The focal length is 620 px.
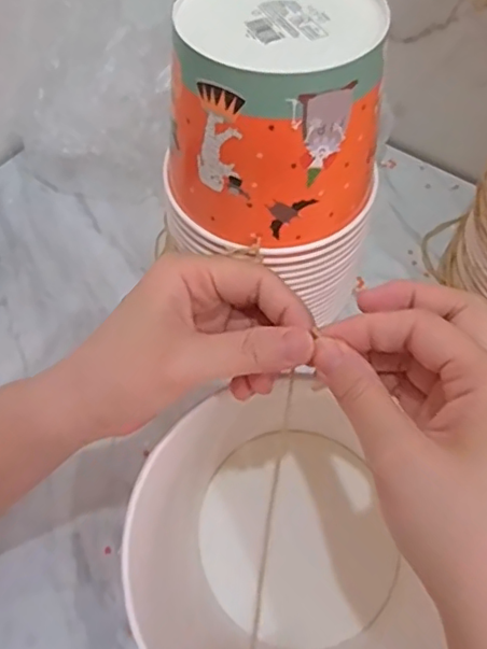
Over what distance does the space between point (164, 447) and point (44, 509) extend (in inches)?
7.53

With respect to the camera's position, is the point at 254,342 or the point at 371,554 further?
the point at 371,554

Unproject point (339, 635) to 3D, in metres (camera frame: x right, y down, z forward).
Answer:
(0.058, 0.188, 0.418)

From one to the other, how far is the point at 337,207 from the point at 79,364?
0.207 m

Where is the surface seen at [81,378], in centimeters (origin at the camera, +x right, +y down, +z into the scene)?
(-7.7, 2.4, 29.4)

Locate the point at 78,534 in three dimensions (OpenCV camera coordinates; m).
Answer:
(-0.117, 0.144, 0.455)

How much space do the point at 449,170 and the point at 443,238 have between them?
90mm

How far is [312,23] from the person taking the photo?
363 mm

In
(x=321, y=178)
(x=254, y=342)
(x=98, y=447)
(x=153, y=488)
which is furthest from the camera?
(x=98, y=447)

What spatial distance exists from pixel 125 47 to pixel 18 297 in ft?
0.832

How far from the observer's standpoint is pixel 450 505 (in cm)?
24.0

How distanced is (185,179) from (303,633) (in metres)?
0.296

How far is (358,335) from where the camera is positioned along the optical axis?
28.0 centimetres

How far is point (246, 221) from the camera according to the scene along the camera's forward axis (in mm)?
406

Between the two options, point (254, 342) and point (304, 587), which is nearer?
point (254, 342)

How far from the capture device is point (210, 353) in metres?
0.275

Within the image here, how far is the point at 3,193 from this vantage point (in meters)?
0.615

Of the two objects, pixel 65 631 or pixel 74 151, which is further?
pixel 74 151

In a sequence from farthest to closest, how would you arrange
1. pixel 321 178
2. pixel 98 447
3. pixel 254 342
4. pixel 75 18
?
1. pixel 75 18
2. pixel 98 447
3. pixel 321 178
4. pixel 254 342

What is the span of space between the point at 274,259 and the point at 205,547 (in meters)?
0.196

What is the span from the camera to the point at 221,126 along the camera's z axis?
14.06 inches

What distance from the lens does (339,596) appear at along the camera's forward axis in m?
0.426

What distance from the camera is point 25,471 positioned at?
0.345 metres
